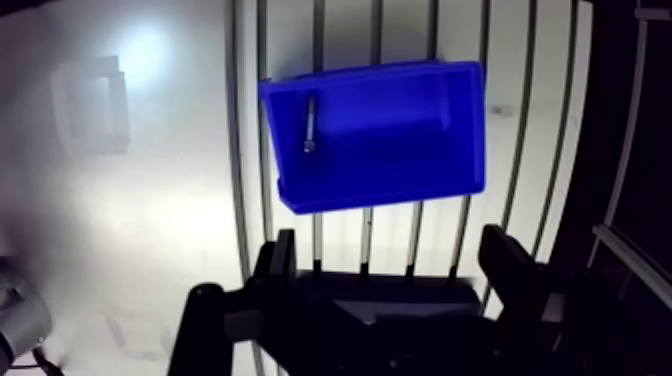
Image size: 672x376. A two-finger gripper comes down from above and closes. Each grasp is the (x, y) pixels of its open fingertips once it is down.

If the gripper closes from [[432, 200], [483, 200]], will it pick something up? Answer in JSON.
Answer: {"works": false, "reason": "slips"}

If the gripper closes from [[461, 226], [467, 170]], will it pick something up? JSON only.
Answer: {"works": false, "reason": "finger_hits_object"}

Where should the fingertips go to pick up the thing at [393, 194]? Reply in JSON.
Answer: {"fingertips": [[406, 210], [413, 150]]}

